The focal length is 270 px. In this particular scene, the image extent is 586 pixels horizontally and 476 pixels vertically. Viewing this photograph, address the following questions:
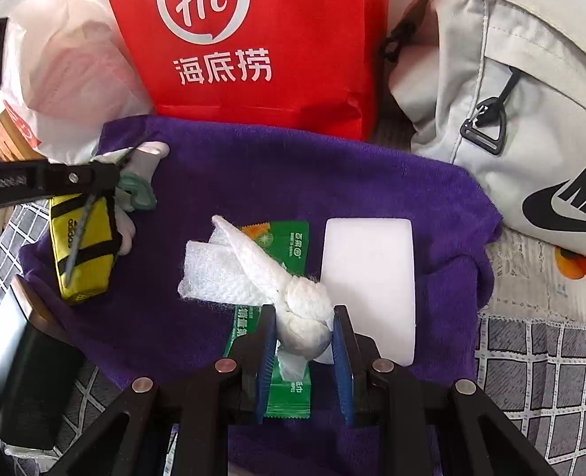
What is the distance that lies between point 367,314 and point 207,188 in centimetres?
17.0

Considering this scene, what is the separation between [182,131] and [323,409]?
0.852 ft

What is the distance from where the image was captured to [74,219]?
6.01 inches

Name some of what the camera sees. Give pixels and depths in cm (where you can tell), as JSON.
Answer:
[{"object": "yellow pouch", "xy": [80, 252], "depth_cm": 15.1}, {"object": "black box", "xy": [26, 381]}, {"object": "grey Nike bag", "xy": [543, 119]}, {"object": "green wipe packet", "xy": [287, 237], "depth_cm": 18.1}, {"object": "knotted white paper cloth", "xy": [253, 266], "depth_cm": 12.4}]

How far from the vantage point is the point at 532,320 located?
0.132 m

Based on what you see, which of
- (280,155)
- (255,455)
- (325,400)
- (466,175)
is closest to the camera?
(255,455)

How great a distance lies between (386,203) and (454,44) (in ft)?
0.416

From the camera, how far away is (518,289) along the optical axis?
0.149m

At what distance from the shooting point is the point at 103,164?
162 mm

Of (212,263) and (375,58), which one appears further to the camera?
(375,58)

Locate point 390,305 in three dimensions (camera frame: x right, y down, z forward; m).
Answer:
(0.046, 0.032, 0.120)

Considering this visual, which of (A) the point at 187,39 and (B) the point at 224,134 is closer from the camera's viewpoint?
(A) the point at 187,39

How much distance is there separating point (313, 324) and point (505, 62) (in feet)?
0.630

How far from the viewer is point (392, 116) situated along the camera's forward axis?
0.801ft

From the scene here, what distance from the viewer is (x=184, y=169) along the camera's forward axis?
24.0 cm

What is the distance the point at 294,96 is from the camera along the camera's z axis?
7.37 inches

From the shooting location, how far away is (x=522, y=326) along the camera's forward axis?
132 mm

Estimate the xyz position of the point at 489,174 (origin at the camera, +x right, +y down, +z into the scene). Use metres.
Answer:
(0.138, -0.046, 0.153)
